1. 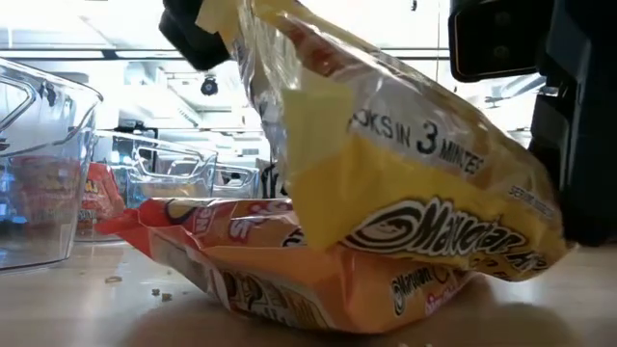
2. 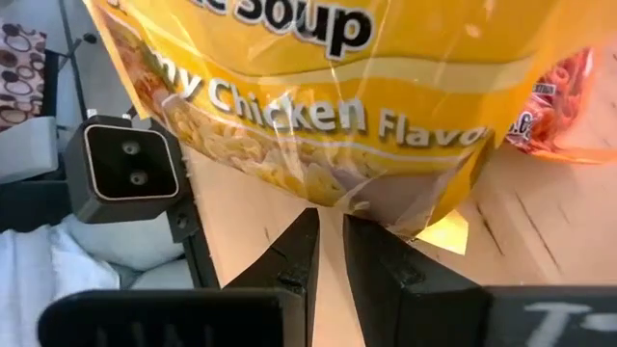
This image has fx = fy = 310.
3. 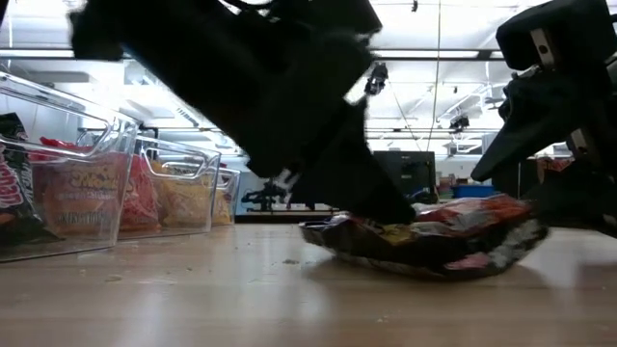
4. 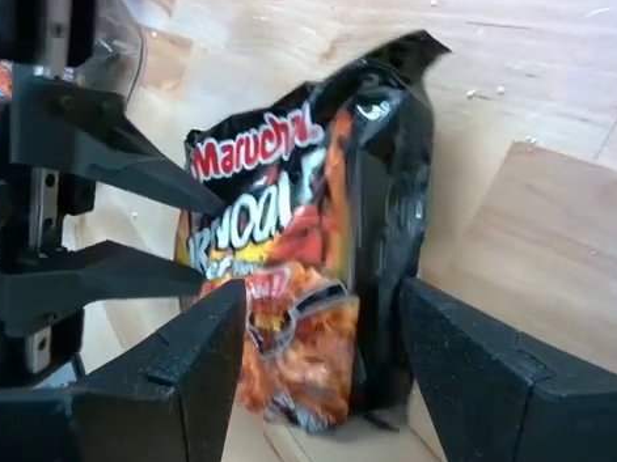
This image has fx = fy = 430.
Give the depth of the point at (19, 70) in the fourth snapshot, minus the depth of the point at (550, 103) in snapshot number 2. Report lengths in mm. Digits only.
58
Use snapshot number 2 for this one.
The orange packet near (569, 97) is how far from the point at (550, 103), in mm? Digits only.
5
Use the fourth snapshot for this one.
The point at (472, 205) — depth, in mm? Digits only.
124
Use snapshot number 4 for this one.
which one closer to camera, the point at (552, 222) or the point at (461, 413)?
point at (461, 413)
